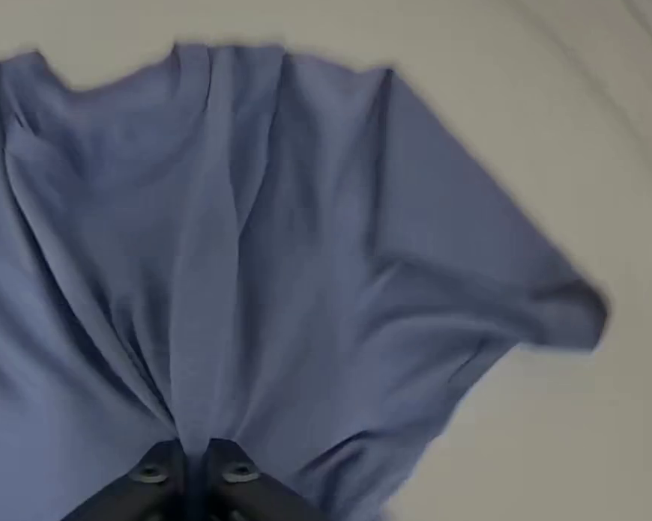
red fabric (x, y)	red fabric not visible
depth at point <555, 223> (inches)	9.9
point <216, 25> depth (inches)	10.3
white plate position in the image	not found
